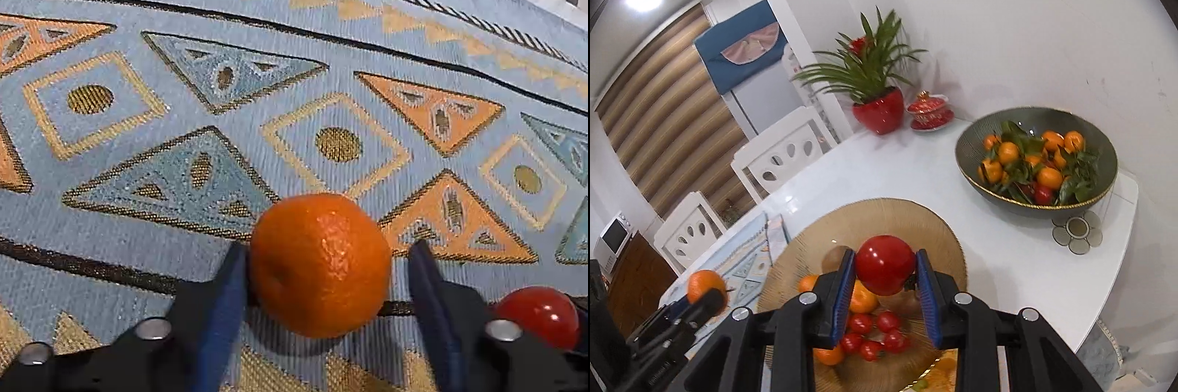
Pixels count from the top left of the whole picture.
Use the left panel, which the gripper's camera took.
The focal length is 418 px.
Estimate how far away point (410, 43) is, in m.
0.22
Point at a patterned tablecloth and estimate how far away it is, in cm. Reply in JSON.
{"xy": [71, 40], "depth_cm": 15.4}
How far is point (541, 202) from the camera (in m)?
0.19
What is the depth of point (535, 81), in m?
0.25
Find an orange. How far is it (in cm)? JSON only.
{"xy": [319, 265], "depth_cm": 9.9}
